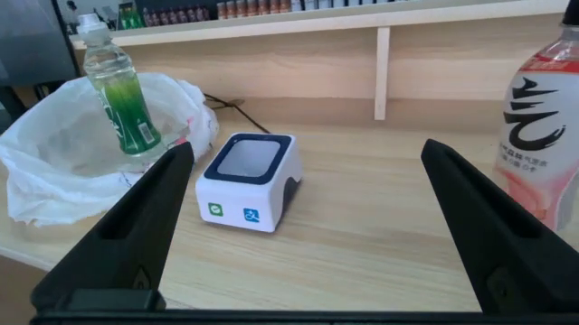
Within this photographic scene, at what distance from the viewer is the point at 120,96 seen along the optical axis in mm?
458

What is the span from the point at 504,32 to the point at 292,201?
0.428 m

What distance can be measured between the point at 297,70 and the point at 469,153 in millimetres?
376

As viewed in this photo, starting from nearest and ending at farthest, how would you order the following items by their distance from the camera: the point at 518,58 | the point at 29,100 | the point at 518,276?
the point at 518,276
the point at 518,58
the point at 29,100

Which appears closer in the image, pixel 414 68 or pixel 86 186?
pixel 86 186

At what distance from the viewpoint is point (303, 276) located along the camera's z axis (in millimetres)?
288

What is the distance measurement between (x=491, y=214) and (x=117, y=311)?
0.306 ft

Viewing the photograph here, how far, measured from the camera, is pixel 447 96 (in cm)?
54.7

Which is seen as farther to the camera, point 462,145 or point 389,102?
point 389,102

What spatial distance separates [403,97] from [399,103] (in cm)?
2.5

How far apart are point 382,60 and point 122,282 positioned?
0.488m

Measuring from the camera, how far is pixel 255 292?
0.919 ft

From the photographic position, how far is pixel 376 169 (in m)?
0.409

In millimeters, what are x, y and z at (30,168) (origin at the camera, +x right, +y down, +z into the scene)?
(-359, 8, 410)

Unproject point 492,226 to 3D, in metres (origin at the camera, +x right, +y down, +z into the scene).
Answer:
(0.055, 0.017, 0.080)

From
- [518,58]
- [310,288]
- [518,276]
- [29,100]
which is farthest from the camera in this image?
[29,100]

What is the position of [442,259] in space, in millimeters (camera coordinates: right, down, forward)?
(147, 93, 282)

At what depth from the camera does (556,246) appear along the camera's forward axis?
0.237ft

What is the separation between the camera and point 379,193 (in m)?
0.369

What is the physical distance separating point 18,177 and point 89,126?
156mm

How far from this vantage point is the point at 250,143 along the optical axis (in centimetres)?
38.2

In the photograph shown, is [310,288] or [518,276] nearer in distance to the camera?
[518,276]

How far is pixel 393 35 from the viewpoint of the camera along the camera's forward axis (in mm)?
518
